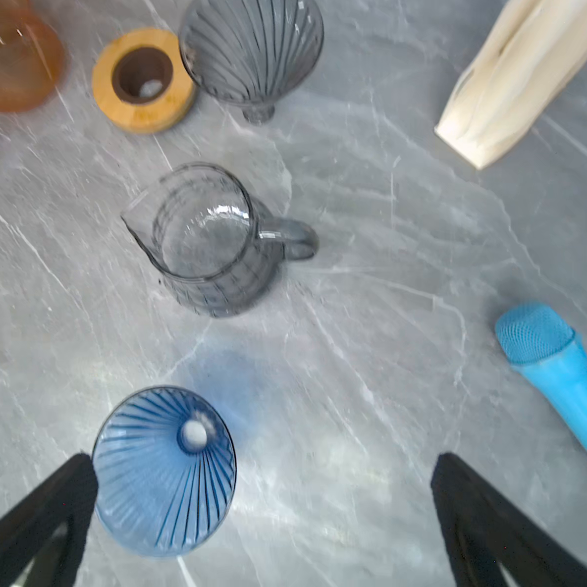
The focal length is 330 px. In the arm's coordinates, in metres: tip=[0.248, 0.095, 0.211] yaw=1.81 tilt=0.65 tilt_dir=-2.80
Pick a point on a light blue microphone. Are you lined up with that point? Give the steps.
Light blue microphone: pixel (539, 342)
Where the gripper would land, going straight down: (283, 385)
Offset right in the picture: about 0.187 m
Offset up in the picture: about 0.034 m
Picture right, in the arm's axes = (cos(yaw), sin(yaw)) = (cos(1.81), sin(1.81)) = (-0.237, 0.972)
Picture up, in the arm's axes = (-sin(yaw), cos(yaw)) = (-0.972, -0.237)
Move = offset right * picture right + offset up * picture up = 0.187 * (-0.237, 0.972) + 0.034 * (-0.972, -0.237) = (-0.077, 0.174) m
Target = tip + move = (0.248, 0.095) + (-0.077, 0.174) = (0.171, 0.269) m
Length of the move = sqrt((-0.077)^2 + 0.174^2) = 0.190 m
Lined up (within 0.02 m)? 0.190 >= 0.02, so no
